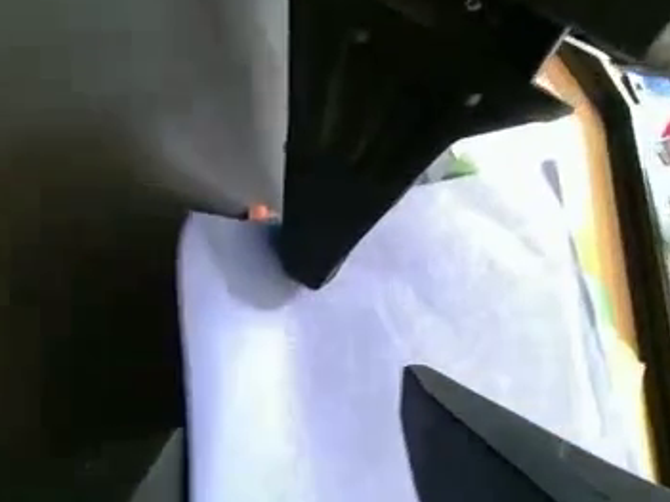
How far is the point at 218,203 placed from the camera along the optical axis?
15.7cm

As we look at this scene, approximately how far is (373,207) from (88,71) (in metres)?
0.07

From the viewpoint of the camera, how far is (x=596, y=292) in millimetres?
382

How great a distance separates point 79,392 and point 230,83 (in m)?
0.10

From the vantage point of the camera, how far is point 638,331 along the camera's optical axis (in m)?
0.43

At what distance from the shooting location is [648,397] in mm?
408

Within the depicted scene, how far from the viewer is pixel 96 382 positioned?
0.12 meters

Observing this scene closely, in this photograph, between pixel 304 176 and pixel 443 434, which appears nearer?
pixel 443 434

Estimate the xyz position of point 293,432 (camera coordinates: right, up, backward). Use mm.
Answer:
(-11, -45, -152)

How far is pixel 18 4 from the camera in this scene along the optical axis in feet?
0.41

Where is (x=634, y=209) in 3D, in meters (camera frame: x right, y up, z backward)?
(0.217, 0.030, -0.485)

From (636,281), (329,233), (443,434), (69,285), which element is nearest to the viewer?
(443,434)

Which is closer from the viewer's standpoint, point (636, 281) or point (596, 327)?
point (596, 327)

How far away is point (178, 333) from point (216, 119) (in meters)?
0.06

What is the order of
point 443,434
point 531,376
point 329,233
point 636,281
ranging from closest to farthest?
point 443,434 → point 329,233 → point 531,376 → point 636,281

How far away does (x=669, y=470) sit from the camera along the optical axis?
397 mm

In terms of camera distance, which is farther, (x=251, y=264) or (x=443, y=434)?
(x=251, y=264)

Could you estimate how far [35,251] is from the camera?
113mm

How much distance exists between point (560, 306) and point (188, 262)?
0.24m

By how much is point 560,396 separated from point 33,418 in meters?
0.25

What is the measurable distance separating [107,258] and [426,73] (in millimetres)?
77

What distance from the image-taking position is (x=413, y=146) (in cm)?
13.8

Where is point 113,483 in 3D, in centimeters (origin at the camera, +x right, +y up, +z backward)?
(-2.2, -2.4, -5.9)
